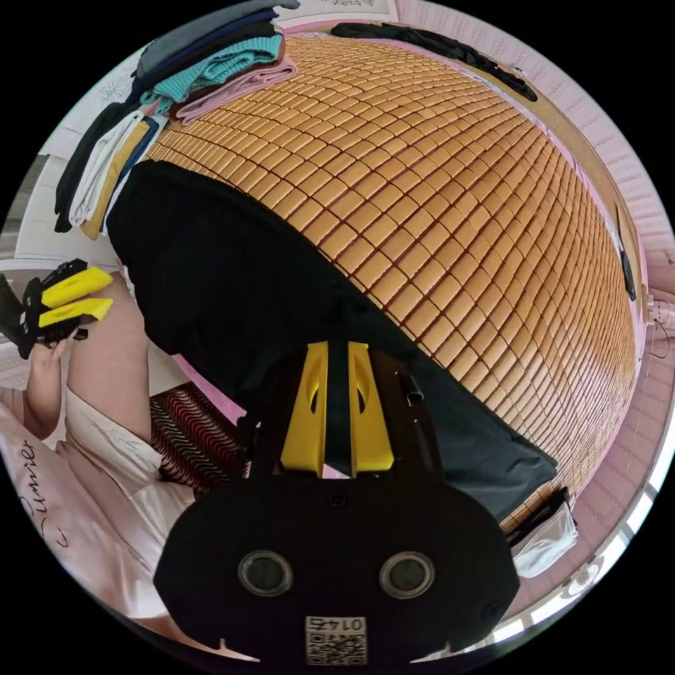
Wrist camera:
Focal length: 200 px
Estimate the extra distance from the camera to the spot at pixel (201, 423) compared with the spot at pixel (347, 211). I need it in m. Answer in a sentence.
Answer: The range offset of the spot at pixel (201, 423) beyond the spot at pixel (347, 211) is 0.246 meters.
Tell me how far into the scene the spot at pixel (280, 212) sits, measured from the camera. I need it in m. Answer in a sentence.
Answer: The distance between the lens and the spot at pixel (280, 212) is 0.194 meters.
What is the Euclidean distance between the spot at pixel (201, 423) and the spot at pixel (280, 212) in m? Answer in a sentence.
Answer: The direct distance between the spot at pixel (201, 423) and the spot at pixel (280, 212) works out to 0.533 meters.
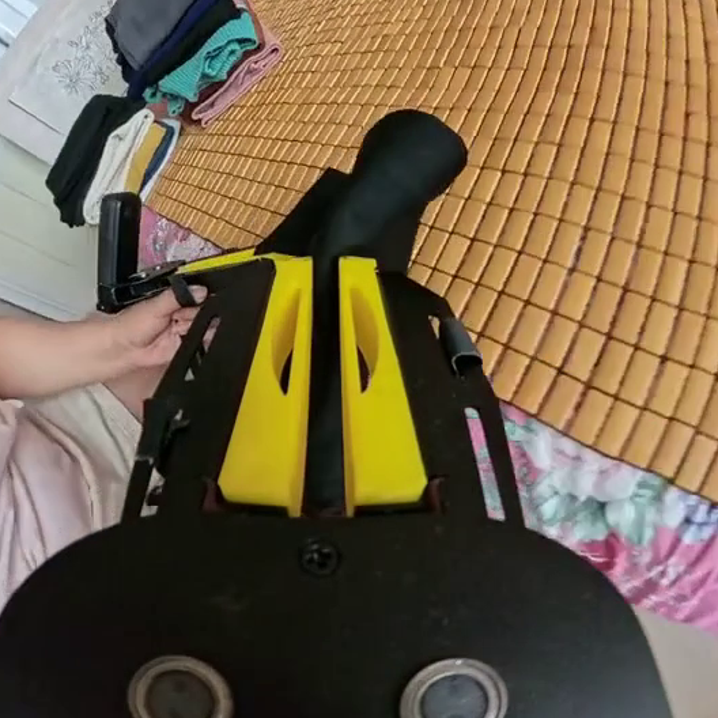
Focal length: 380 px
Estimate the extra distance from the camera to the spot at pixel (238, 53) compared with the spot at pixel (645, 142). I need it in m. Answer in a sentence.
Answer: The range offset of the spot at pixel (238, 53) beyond the spot at pixel (645, 142) is 0.287 meters.
Tell me how far into the scene the spot at pixel (231, 434) sits, measured from the camera. I need it in m. Answer in a sentence.
Answer: The distance between the lens and the spot at pixel (231, 434) is 0.071 meters.
What is the Euclidean distance between the spot at pixel (238, 53) and the spot at pixel (514, 284) in m? Answer in a sentence.
Answer: The direct distance between the spot at pixel (238, 53) and the spot at pixel (514, 284) works out to 0.688 meters.
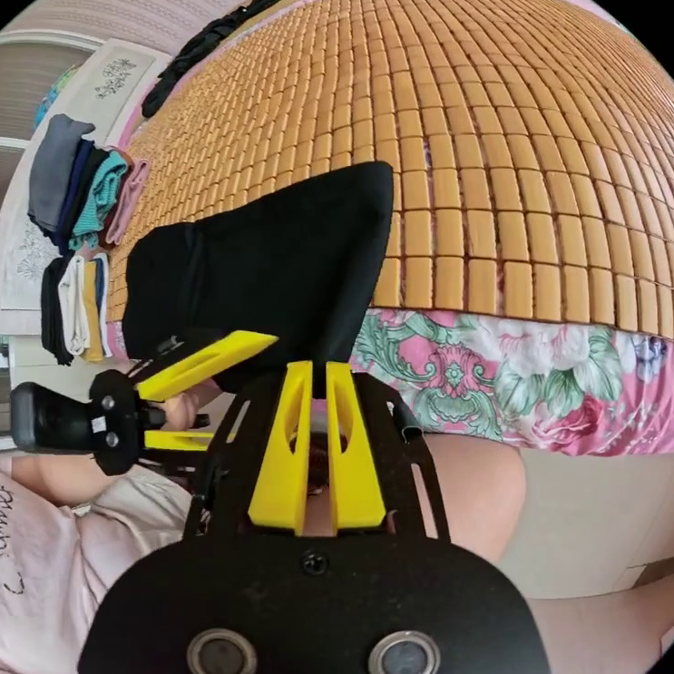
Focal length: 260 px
Estimate the extra distance from the camera to the spot at pixel (520, 438) compared with the spot at pixel (358, 434). I need it in m. Answer in a sentence.
Answer: The range offset of the spot at pixel (520, 438) beyond the spot at pixel (358, 434) is 0.095 meters.
Tell me how far into the scene the spot at pixel (100, 325) sits, measured from the camera. I need it in m. Answer in a sentence.
Answer: The distance between the lens and the spot at pixel (100, 325) is 0.585 meters.
What is the Euclidean distance between the spot at pixel (486, 507) and the spot at pixel (423, 376) in m? Answer in a sentence.
Answer: The direct distance between the spot at pixel (486, 507) and the spot at pixel (423, 376) works out to 0.112 meters.
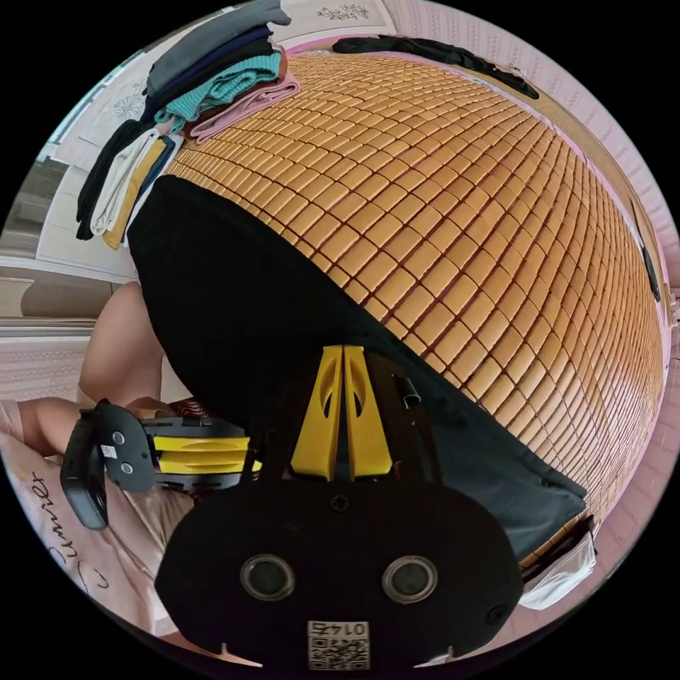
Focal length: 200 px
Tell me how far into the scene the spot at pixel (470, 274) sits, measured from the camera. I need it in m. Answer in a sentence.
Answer: The distance between the lens and the spot at pixel (470, 274) is 0.168 meters.
What is the Euclidean distance between the spot at pixel (496, 308) and the spot at pixel (348, 239) in m? Answer in a sentence.
Answer: The direct distance between the spot at pixel (496, 308) and the spot at pixel (348, 239) works out to 0.168 meters.
